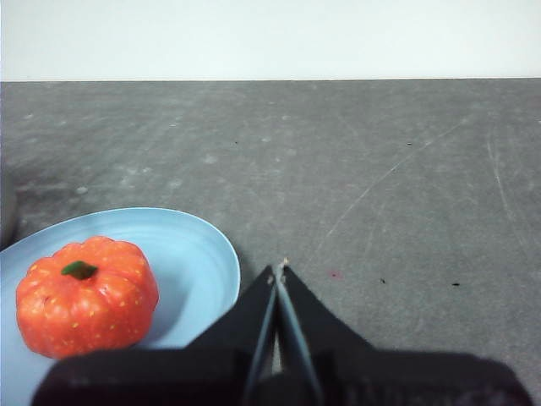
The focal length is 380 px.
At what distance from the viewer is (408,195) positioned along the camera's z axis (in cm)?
38.5

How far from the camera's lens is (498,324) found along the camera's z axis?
255 millimetres

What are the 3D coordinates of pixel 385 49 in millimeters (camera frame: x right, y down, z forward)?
(195, -276, 694)

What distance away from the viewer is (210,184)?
419 millimetres

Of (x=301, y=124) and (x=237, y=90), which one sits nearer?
(x=301, y=124)

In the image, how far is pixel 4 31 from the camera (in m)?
0.749

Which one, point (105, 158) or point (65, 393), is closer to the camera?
point (65, 393)

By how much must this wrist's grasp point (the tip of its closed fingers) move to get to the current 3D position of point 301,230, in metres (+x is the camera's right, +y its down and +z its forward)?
(0.022, 0.000, 0.212)

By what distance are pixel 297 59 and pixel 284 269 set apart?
0.660m

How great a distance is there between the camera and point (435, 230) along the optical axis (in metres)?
0.338

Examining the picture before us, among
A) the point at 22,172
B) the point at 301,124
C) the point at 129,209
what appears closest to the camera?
the point at 129,209

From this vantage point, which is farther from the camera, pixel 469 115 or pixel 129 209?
pixel 469 115

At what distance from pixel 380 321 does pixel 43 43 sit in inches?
32.63

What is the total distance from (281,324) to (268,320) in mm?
13

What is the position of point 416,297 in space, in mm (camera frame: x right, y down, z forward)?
(101, 69, 277)

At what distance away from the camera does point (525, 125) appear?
1.693 ft

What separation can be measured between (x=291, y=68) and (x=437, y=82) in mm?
267

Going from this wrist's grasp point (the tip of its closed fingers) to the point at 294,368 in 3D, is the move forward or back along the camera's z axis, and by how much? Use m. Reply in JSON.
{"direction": "back", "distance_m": 0.041}

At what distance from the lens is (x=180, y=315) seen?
26.9 centimetres

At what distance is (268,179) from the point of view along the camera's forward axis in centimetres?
42.3

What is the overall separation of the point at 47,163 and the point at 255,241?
310 millimetres

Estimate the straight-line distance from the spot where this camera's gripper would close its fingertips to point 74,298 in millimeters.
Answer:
142

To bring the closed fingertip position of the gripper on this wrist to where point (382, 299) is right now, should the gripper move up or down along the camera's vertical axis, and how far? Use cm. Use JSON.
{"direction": "down", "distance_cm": 4.4}

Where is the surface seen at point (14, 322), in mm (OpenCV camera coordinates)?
(-182, 84, 264)

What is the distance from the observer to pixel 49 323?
0.681 ft

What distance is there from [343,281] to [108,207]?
24.9 centimetres

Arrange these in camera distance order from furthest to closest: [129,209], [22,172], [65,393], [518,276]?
1. [22,172]
2. [129,209]
3. [518,276]
4. [65,393]
